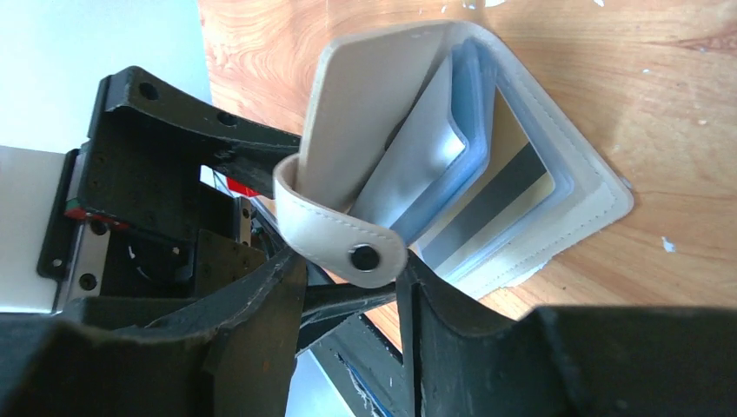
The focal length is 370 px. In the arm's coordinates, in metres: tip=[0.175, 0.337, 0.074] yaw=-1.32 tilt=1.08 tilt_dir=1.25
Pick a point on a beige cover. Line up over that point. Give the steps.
Beige cover: pixel (377, 65)
Spot straight below the gripper: (349, 251)
Offset right in the image ≈ 0.012 m
Offset up in the image ≈ 0.070 m
Image right, in the arm's axes = (cos(yaw), sin(yaw)) = (cos(-1.32), sin(-1.32)) = (0.248, -0.969)
Image up, in the arm's axes = (-sin(yaw), cos(yaw)) = (0.969, 0.248)
Move = offset right * image right + offset up * image up = 0.012 * (0.248, -0.969) + 0.070 * (0.969, 0.248) = (0.071, 0.006) m
New position = tip + move = (0.175, 0.337) + (0.071, 0.006) = (0.246, 0.343) m
Distance to move = sqrt(0.071^2 + 0.006^2) = 0.071 m
Lined up to begin with (within 0.02 m)? 0.071 >= 0.02, so no
